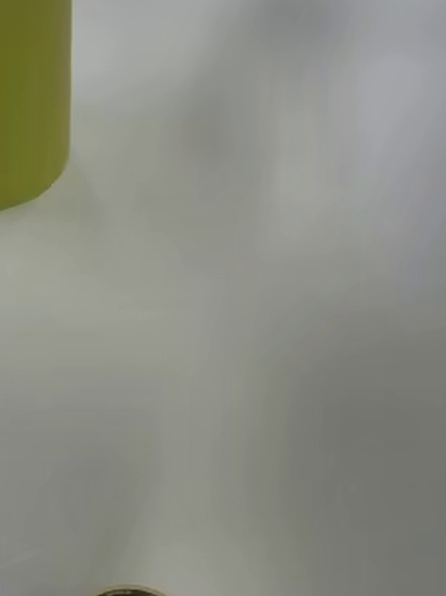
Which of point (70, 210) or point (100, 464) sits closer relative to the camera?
point (100, 464)

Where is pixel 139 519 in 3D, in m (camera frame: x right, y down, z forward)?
(-0.057, 0.151, 0.416)

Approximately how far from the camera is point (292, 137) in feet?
2.195

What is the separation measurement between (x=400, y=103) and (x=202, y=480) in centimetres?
49.3

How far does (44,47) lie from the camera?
474 mm

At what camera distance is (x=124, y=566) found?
397mm

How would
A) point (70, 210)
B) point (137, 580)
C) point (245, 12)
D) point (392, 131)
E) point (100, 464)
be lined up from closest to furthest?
1. point (137, 580)
2. point (100, 464)
3. point (70, 210)
4. point (392, 131)
5. point (245, 12)

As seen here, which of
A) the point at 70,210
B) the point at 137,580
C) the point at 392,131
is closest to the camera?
the point at 137,580

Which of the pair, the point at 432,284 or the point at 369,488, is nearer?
the point at 369,488

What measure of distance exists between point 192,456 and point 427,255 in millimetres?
301

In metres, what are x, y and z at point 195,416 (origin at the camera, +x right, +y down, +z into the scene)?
(-0.021, 0.089, 0.467)

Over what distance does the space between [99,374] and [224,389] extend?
96 millimetres

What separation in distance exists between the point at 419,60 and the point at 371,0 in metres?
0.120

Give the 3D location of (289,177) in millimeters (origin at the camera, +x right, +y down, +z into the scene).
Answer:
(64, -114, 633)

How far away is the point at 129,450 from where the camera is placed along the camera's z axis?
1.461 ft

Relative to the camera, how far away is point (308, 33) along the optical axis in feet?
2.570

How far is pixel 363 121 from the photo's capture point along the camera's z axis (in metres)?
0.698

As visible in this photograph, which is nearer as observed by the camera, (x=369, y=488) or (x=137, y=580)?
(x=137, y=580)

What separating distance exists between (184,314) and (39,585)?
0.766 ft

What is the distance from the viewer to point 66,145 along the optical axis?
0.589m

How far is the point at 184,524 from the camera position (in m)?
0.418

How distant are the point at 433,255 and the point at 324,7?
1.283 feet

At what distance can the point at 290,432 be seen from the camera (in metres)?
0.470
